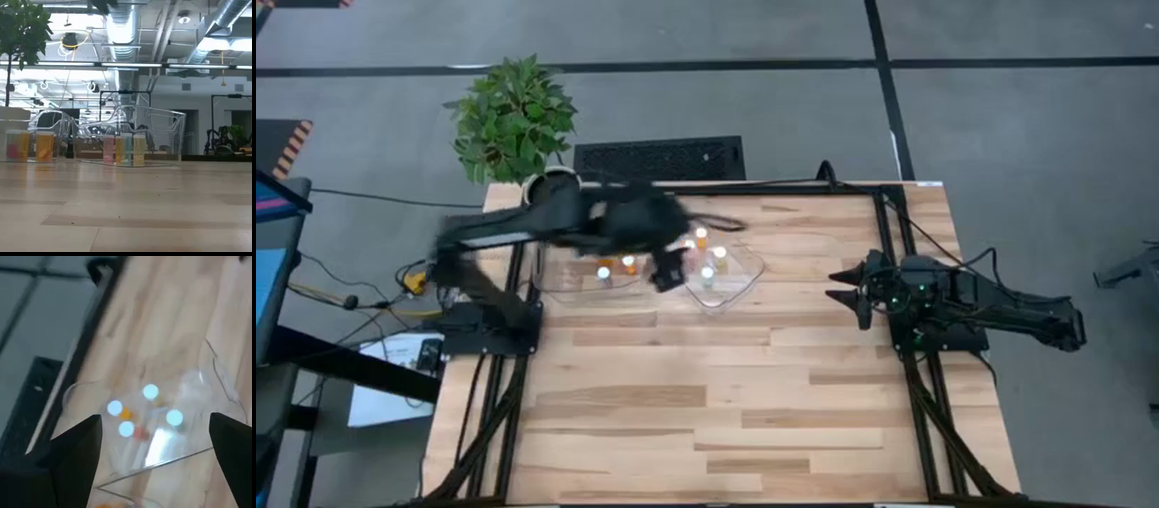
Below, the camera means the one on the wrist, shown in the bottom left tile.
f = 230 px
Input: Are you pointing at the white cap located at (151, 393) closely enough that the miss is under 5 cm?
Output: No.
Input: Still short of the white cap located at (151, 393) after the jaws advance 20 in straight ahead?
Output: No.
